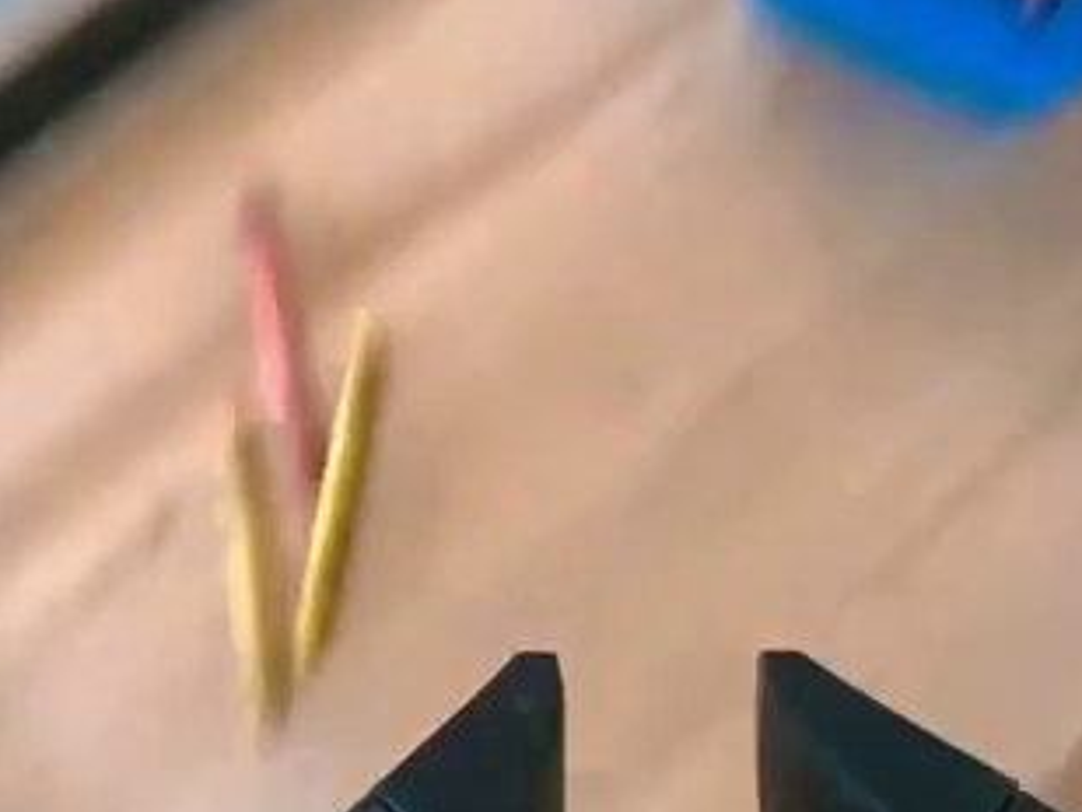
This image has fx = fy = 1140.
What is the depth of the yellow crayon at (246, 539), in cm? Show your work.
Actual size ≈ 8.6 cm
Edges: (234, 418), (266, 720)
Size in the image = sqrt((266 - 234)^2 + (720 - 418)^2) = 304 px
Distance from the camera = focal length * actual size / size in the image = 1140 * 8.6 / 304 = 32.2 cm
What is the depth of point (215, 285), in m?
0.33
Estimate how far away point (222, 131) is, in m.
0.34
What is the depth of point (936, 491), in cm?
31.8
